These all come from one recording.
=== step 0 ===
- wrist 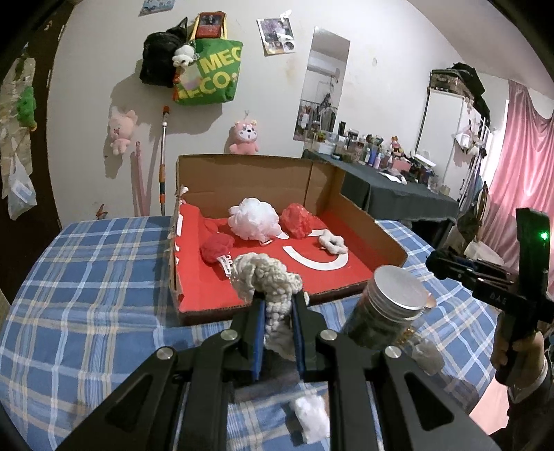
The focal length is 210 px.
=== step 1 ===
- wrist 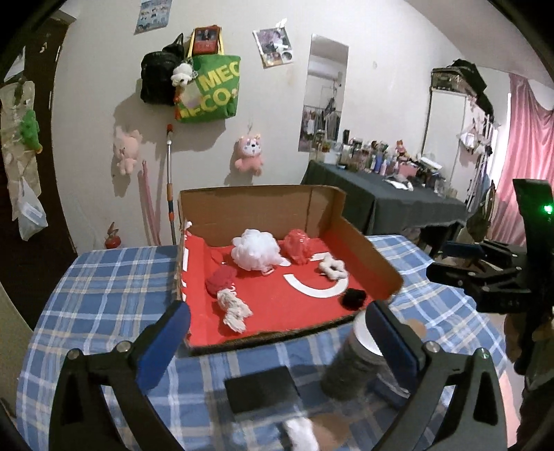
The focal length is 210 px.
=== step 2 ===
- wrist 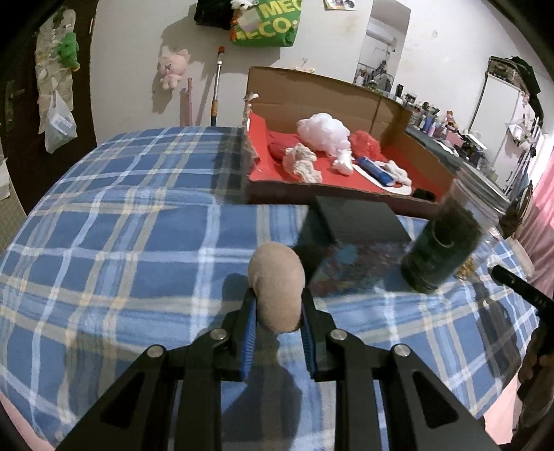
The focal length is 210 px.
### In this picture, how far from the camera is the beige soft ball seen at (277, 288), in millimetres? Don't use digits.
one hundred five millimetres

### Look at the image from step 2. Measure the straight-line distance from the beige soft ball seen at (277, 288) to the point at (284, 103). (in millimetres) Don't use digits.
three hundred eighty-two millimetres

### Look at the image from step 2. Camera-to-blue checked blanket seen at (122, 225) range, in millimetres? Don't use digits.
one hundred seventy-one millimetres

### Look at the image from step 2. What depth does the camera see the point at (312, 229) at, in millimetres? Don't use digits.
one hundred thirty-three millimetres

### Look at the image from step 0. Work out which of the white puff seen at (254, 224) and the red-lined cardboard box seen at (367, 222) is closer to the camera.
the white puff

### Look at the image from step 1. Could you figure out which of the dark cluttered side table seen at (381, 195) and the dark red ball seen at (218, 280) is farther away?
the dark cluttered side table

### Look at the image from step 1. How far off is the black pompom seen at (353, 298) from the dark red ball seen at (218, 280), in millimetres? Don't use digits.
two hundred thirty millimetres

